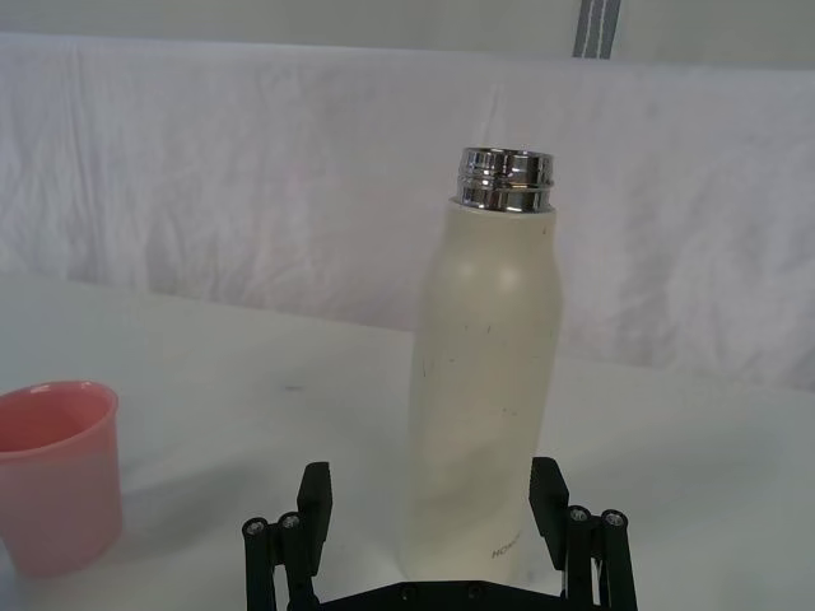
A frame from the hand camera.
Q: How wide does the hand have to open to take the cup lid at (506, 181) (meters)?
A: 0.024m.
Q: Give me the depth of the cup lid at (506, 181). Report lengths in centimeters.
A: 20.5cm.
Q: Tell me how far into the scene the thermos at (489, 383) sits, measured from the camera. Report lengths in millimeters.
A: 218mm.
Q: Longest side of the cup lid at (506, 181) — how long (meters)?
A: 0.039m.
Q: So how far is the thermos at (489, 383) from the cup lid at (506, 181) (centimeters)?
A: 8.6cm.
